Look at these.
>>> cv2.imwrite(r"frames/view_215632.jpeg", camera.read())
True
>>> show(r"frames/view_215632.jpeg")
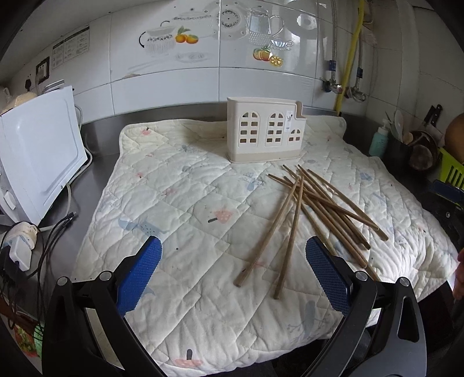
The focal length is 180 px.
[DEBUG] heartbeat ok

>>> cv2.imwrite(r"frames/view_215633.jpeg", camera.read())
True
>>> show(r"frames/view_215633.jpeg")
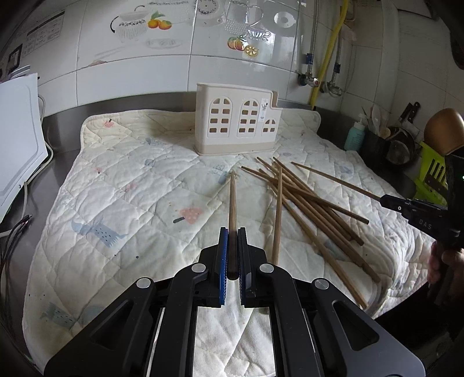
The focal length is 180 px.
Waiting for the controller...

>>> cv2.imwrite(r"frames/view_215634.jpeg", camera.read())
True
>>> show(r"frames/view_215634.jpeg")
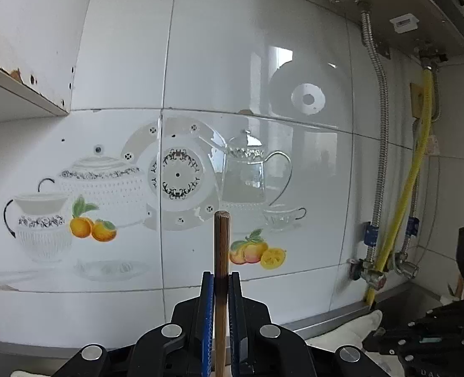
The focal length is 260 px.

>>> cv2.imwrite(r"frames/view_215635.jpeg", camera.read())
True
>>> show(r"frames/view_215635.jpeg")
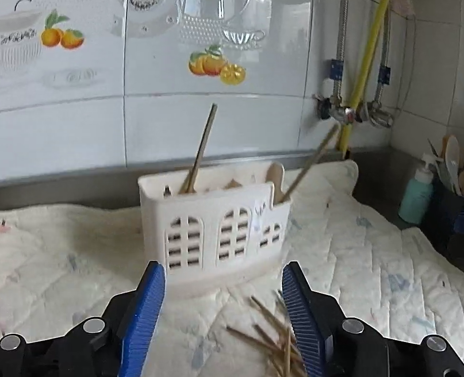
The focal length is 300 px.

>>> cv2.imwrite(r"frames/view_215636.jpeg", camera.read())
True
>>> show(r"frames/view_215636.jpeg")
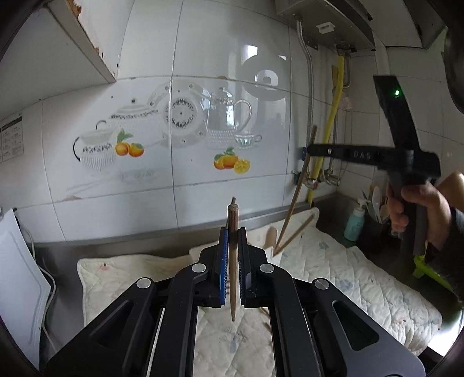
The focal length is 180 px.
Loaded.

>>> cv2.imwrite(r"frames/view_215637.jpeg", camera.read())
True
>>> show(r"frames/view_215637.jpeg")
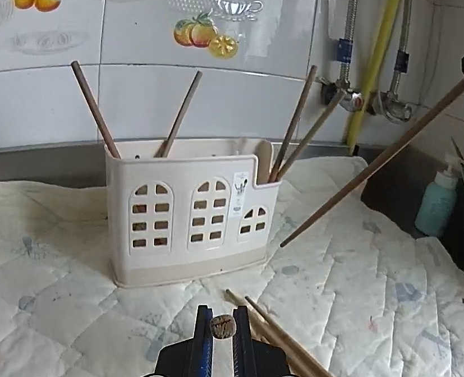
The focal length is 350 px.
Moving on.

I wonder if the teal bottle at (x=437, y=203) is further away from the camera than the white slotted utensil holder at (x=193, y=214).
Yes
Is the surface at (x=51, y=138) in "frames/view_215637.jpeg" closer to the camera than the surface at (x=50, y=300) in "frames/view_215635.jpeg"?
No
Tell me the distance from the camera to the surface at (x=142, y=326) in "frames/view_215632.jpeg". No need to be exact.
124 millimetres
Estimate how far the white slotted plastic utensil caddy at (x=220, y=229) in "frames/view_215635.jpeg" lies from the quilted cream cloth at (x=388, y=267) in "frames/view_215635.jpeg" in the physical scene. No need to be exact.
295 millimetres
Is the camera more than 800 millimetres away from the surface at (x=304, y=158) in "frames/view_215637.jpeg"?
No
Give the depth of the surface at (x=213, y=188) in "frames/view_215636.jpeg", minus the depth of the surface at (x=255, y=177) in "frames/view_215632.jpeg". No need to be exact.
85 millimetres
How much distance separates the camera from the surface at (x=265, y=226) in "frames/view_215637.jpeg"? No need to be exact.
413 millimetres
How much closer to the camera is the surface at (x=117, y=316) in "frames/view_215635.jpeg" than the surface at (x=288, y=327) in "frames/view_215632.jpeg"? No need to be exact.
53 millimetres
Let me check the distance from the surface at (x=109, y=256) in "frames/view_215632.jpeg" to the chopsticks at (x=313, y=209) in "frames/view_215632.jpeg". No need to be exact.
325 millimetres
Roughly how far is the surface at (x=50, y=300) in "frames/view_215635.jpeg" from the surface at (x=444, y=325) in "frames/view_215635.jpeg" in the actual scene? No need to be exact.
532 millimetres
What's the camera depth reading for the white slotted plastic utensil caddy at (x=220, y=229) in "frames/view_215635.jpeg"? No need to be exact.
335 millimetres
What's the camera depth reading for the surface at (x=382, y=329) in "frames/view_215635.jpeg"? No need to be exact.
309 millimetres
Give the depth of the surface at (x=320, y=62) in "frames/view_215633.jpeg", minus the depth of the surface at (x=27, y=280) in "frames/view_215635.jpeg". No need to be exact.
165 millimetres
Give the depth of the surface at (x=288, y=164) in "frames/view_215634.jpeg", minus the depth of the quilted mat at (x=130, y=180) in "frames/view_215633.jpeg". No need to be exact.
135 millimetres
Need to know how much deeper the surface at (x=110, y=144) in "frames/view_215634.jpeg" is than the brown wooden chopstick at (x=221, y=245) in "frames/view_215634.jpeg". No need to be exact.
182 millimetres
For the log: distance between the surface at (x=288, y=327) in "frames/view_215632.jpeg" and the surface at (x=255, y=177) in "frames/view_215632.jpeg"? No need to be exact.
275 millimetres
